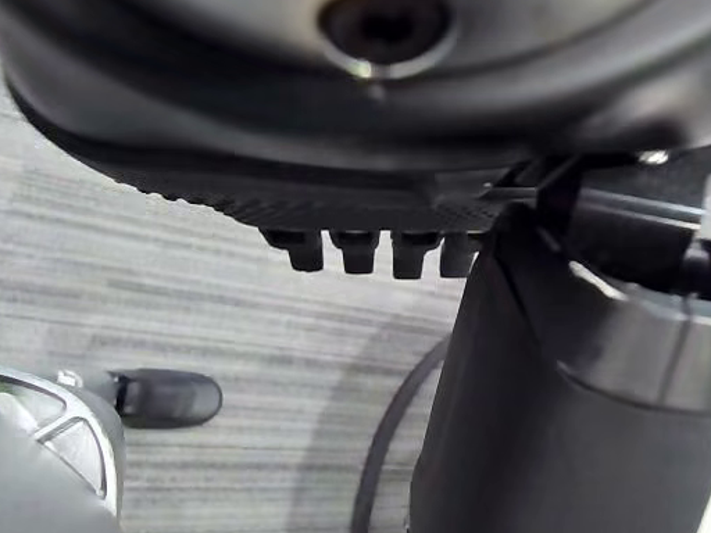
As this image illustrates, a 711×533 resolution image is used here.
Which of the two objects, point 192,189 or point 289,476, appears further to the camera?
point 289,476

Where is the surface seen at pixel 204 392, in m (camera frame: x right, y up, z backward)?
(-0.186, -0.157, -0.515)

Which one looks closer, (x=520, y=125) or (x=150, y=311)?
(x=520, y=125)

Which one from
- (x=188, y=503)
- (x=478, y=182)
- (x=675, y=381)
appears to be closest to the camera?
(x=675, y=381)

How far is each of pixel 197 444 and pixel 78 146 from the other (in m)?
0.542

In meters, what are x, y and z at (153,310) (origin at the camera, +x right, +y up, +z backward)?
(-0.257, -0.058, -0.547)

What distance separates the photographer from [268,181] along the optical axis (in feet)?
0.235

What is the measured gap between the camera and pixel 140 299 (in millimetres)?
546

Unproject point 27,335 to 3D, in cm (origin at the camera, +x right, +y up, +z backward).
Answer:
(-38.0, -8.1, -50.3)

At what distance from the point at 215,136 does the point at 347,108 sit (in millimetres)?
20

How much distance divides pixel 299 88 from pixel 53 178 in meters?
0.623

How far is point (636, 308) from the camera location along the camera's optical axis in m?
0.043

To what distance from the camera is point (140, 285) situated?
1.806 ft

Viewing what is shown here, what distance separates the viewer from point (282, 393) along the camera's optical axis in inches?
22.34

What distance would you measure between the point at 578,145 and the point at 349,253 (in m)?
0.077

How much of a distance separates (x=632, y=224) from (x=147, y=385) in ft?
1.730

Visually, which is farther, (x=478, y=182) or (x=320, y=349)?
(x=320, y=349)

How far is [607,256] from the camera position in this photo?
2.14 inches

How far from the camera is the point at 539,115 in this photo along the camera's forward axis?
0.177ft

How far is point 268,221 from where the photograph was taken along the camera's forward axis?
0.090 meters

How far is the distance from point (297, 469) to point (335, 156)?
57.3cm

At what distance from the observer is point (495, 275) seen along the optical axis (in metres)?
0.059

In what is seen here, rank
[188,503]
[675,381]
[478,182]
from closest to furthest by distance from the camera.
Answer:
[675,381] < [478,182] < [188,503]
